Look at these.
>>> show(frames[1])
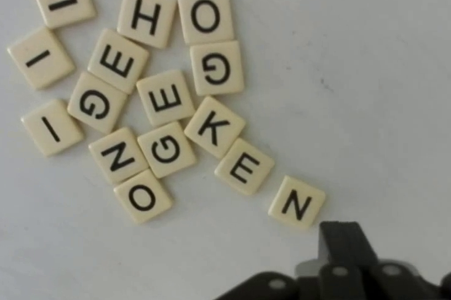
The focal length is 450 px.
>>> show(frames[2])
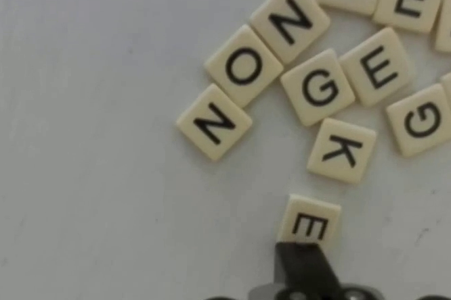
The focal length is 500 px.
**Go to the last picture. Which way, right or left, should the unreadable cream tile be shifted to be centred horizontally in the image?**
left

